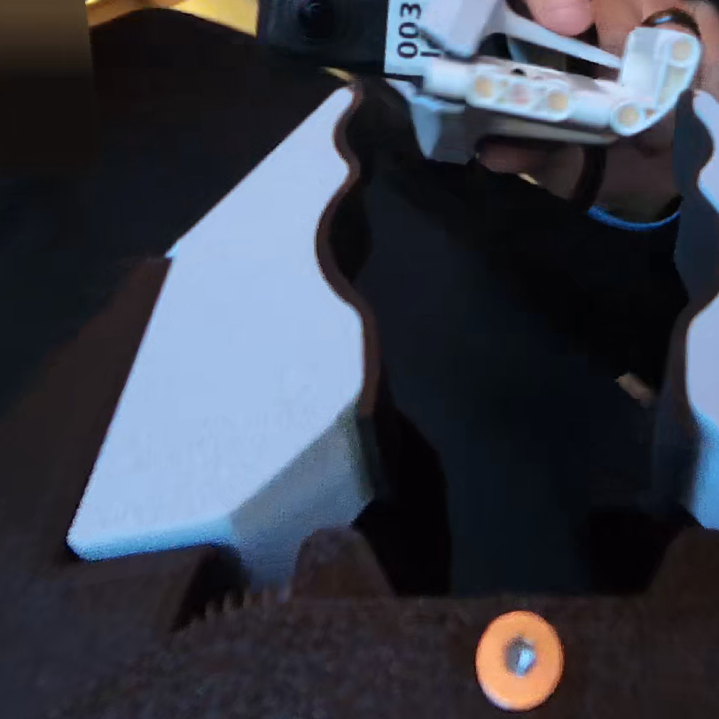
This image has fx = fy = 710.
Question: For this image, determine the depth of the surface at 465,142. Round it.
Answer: 0.18 meters

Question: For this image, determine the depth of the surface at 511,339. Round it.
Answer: 0.34 meters

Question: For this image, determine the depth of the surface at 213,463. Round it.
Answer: 0.08 meters

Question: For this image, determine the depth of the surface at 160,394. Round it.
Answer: 0.08 meters

